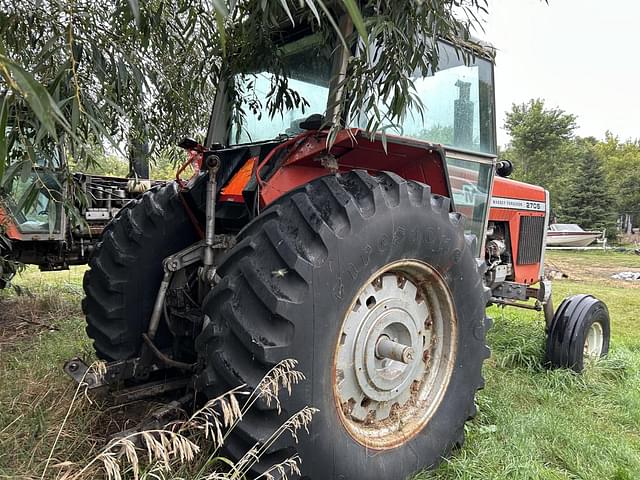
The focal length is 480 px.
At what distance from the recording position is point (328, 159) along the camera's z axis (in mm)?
2117

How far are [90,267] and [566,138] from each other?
2980 centimetres

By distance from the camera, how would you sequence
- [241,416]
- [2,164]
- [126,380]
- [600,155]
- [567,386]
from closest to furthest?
[2,164], [241,416], [126,380], [567,386], [600,155]

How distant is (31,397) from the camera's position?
2.45 meters

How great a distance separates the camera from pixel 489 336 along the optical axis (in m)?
4.32

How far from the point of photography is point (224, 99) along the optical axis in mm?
3002

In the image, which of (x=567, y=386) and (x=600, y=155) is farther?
(x=600, y=155)

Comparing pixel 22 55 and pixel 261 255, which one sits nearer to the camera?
pixel 261 255

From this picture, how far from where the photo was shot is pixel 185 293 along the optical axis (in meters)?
2.48

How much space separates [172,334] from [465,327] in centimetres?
149

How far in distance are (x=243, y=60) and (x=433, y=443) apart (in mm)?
2184

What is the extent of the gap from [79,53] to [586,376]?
12.1 feet

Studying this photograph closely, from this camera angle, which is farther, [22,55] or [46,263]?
[46,263]

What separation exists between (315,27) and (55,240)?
14.5 feet

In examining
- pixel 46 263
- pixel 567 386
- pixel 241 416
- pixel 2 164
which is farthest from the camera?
pixel 46 263

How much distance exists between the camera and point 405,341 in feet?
7.10

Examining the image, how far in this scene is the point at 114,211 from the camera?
252 inches

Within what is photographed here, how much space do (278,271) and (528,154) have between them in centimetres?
2971

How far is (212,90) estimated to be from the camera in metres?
3.43

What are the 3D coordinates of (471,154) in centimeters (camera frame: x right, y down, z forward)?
(96, -54, 306)

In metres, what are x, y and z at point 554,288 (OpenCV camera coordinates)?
(4.84, 1.00, 9.96)

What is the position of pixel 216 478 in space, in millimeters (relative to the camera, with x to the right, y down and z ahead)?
(-310, 715, 1446)

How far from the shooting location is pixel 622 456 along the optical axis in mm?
2408
